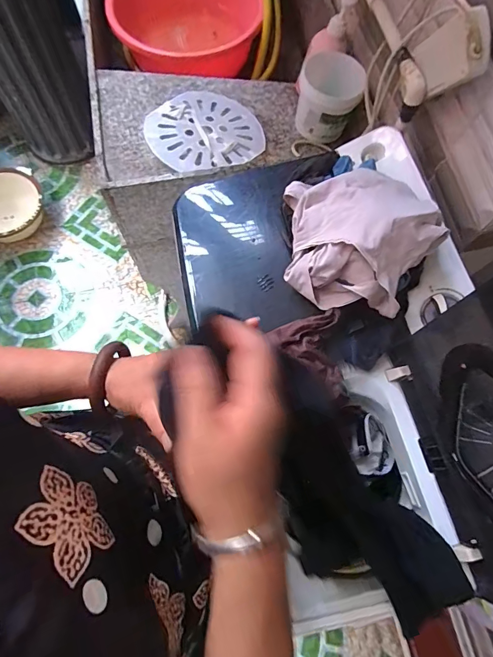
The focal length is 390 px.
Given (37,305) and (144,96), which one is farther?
(37,305)

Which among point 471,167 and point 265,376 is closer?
point 265,376

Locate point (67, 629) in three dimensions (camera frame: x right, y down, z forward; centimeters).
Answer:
(-8.5, 14.3, 18.4)

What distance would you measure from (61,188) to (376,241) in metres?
1.704

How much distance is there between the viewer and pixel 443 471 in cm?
50.8

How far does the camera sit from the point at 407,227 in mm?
480

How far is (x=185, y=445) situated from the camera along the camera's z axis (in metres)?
0.237

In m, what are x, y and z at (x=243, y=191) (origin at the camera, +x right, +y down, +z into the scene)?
(-0.005, -0.232, 0.657)

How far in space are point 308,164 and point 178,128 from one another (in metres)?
0.329

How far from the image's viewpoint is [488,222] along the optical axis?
56.6 centimetres

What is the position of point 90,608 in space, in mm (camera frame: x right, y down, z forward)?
(-79, 142, 196)

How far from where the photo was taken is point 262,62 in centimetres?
98.5

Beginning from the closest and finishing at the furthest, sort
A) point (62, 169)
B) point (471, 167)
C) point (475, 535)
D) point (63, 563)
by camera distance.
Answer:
point (63, 563) < point (475, 535) < point (471, 167) < point (62, 169)

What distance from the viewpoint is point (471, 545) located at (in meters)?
0.483

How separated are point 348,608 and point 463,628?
1008 millimetres

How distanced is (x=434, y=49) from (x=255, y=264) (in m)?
0.385

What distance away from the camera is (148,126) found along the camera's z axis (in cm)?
77.0

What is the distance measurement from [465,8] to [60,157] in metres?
1.751

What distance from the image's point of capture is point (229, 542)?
0.230 m

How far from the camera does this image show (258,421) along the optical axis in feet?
0.780

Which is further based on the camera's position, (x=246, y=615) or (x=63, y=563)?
(x=246, y=615)

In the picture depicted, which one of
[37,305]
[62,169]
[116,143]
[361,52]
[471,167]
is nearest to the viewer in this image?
[471,167]

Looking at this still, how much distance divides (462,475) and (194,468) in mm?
396
